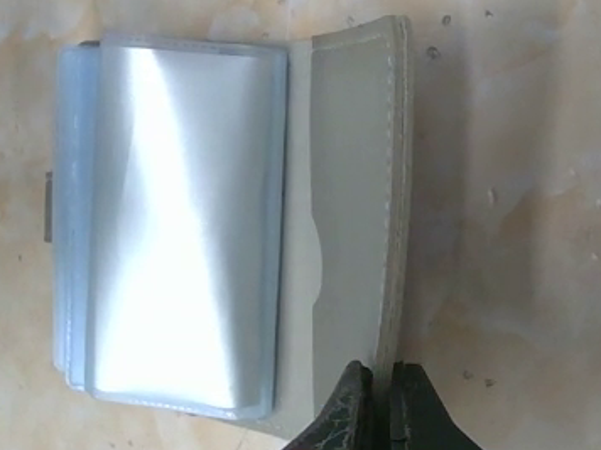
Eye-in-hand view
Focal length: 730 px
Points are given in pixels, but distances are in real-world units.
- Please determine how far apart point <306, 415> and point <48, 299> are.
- 0.120 m
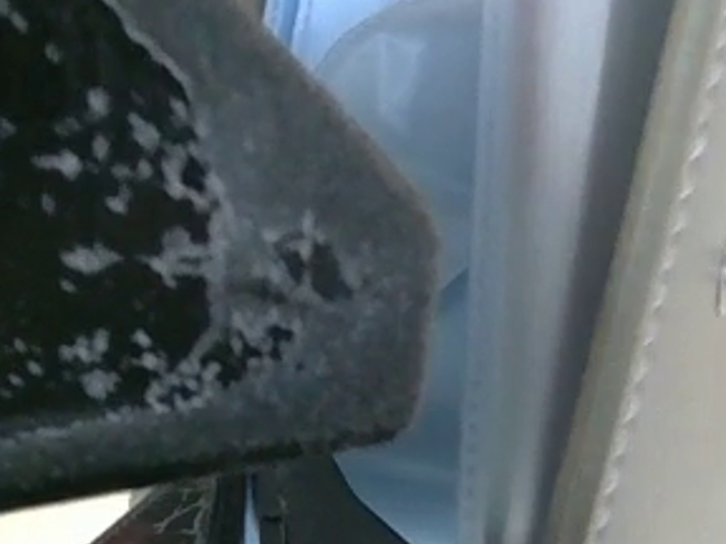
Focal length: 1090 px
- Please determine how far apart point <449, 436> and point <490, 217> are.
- 0.026 m
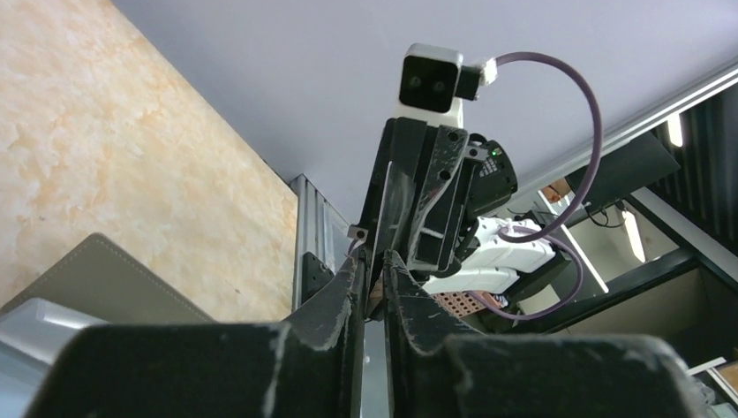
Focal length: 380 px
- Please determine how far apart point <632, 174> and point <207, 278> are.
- 0.931 m
